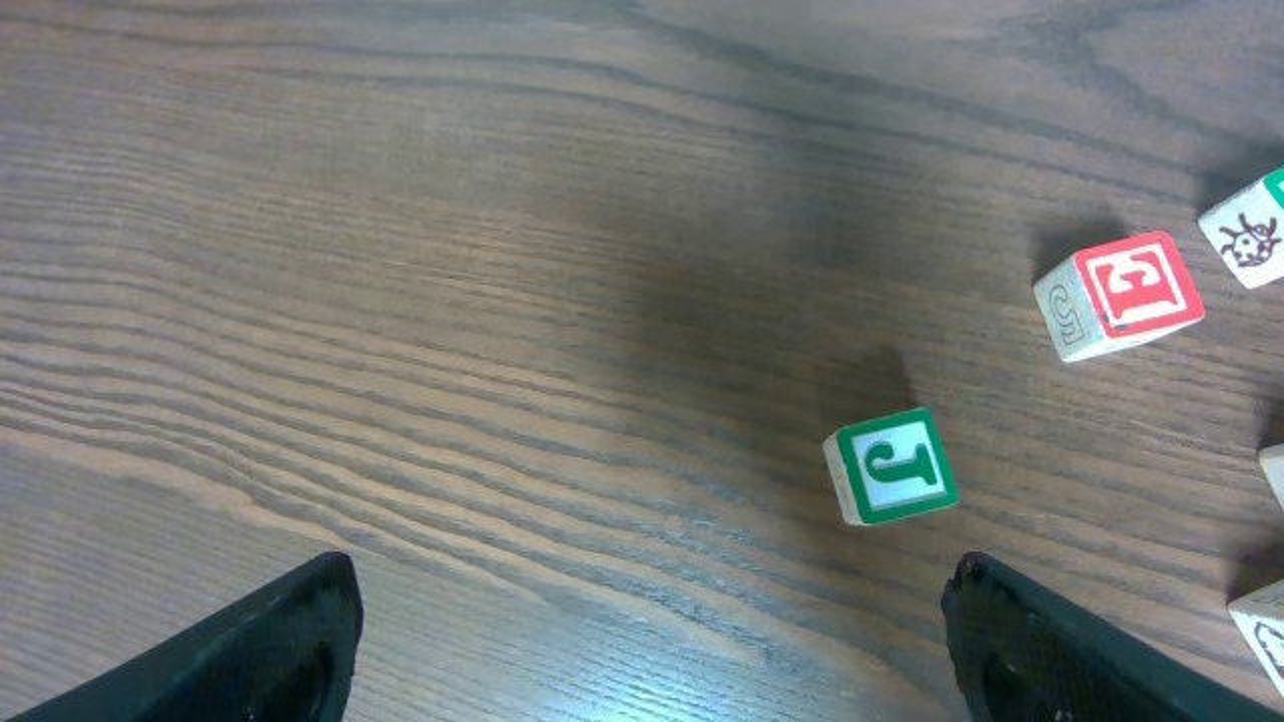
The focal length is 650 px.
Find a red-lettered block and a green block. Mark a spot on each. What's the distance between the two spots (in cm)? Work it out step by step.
Red-lettered block: at (1116, 297), depth: about 19.8 cm
Green block: at (885, 452), depth: about 19.7 cm
Difference in the image plane: about 8.6 cm
Depth difference = 19.8 - 19.7 = 0.1 cm
Distance = sqrt(difference in the image plane^2 + depth difference^2) = sqrt(8.6^2 + 0.1^2) = 8.6 cm
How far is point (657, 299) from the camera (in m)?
0.248
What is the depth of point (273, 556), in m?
0.245
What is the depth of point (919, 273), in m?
0.238
